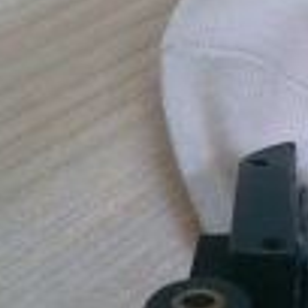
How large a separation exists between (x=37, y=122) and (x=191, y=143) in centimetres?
3.1

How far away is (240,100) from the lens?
104mm

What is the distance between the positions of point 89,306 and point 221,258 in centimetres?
3.0

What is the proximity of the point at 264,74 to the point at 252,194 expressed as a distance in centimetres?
3.1

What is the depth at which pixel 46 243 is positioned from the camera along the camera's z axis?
10.9 centimetres

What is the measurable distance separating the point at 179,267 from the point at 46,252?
0.021 m

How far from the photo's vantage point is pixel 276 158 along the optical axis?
9.3 centimetres

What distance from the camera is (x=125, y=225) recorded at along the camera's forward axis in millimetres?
111

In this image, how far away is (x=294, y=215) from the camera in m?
0.080

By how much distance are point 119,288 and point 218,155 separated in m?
0.027

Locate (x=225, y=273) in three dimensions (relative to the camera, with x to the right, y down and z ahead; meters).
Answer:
(0.009, 0.015, 0.081)

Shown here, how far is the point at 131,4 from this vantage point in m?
0.137

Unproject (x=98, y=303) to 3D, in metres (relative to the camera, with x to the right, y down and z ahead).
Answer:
(-0.008, 0.023, 0.104)

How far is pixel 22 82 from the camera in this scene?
125 mm

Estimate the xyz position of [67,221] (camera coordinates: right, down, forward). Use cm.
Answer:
(-1.3, 1.1, 11.1)

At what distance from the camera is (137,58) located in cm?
12.8

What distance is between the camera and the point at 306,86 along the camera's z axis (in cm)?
10.9
